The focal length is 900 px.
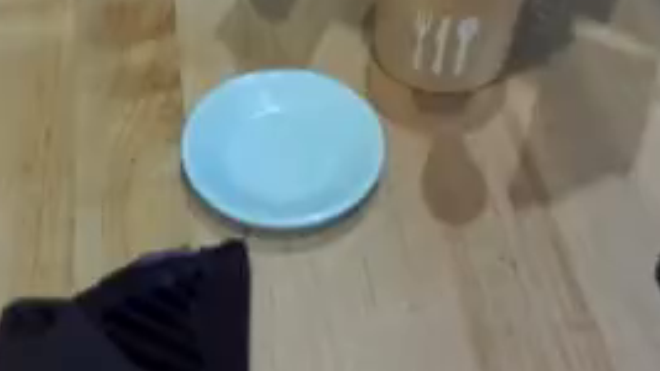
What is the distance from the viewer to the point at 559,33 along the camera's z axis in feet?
1.351

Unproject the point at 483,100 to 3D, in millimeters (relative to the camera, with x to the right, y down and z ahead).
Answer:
(64, -36, 386)

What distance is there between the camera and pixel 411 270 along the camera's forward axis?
13.12 inches

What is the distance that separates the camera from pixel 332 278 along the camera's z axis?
1.080 feet

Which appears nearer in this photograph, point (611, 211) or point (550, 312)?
point (550, 312)

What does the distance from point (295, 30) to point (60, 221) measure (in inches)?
5.47

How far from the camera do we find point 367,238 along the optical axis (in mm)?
341

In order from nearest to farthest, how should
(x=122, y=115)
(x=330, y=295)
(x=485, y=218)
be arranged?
1. (x=330, y=295)
2. (x=485, y=218)
3. (x=122, y=115)

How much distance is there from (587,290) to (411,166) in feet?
0.265

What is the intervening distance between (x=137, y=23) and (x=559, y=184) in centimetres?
19.7

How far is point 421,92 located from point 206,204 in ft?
0.347

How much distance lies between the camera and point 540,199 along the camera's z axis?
0.356m

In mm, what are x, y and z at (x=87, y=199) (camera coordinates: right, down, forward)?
(-95, 5, 345)

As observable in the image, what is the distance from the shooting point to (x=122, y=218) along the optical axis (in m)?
0.340

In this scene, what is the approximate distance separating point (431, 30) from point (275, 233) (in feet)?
0.332

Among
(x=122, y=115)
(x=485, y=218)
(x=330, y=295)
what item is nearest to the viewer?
(x=330, y=295)

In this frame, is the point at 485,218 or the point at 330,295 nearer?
the point at 330,295

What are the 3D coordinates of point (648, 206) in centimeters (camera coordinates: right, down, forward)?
(12.1, 0.8, 35.6)

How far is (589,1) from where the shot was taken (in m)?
0.425

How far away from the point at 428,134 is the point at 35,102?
0.544 feet

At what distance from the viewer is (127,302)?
14.1 cm

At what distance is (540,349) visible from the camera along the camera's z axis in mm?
316

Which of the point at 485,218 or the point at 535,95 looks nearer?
the point at 485,218
